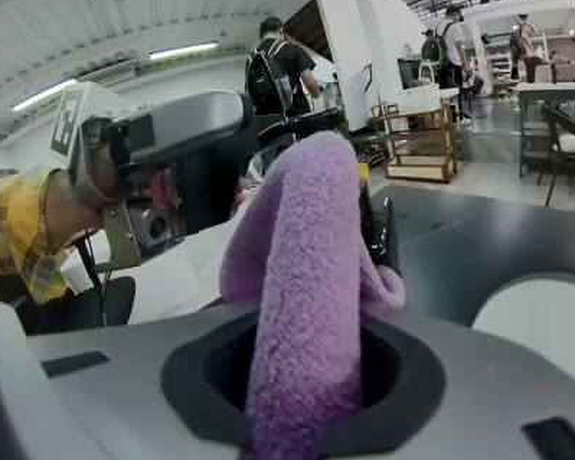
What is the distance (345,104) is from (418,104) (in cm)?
172.9

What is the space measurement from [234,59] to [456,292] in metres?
5.57

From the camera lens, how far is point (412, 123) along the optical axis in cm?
232.8

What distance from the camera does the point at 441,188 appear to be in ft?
5.26

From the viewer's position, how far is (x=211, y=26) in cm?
257.1

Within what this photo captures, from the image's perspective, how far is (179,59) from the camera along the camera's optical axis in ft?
11.73

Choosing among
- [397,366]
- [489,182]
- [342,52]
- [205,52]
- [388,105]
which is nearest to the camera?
[397,366]

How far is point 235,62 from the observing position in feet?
13.06

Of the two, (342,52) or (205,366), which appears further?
(342,52)

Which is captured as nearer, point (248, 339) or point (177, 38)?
point (248, 339)

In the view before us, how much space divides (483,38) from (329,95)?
16.759 ft

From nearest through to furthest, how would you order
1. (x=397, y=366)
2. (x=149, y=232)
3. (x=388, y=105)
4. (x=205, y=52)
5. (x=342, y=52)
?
(x=397, y=366)
(x=149, y=232)
(x=388, y=105)
(x=342, y=52)
(x=205, y=52)

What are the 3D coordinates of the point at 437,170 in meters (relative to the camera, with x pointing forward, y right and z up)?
(1.656, 1.359, 0.493)

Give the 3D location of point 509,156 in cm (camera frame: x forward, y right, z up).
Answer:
(144.7, 219.8, 62.3)

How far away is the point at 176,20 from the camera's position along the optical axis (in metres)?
2.21

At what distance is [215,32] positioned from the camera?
2720mm

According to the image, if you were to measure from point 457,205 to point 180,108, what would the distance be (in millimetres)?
279

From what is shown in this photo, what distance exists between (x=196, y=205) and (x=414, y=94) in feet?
6.49

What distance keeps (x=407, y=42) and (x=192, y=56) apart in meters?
4.64

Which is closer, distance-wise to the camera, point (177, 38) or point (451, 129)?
point (451, 129)

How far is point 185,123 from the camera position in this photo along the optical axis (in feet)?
0.33

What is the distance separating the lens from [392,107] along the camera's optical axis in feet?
5.82

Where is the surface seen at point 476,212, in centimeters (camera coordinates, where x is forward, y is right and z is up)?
(18.5, 20.0, 1.0)
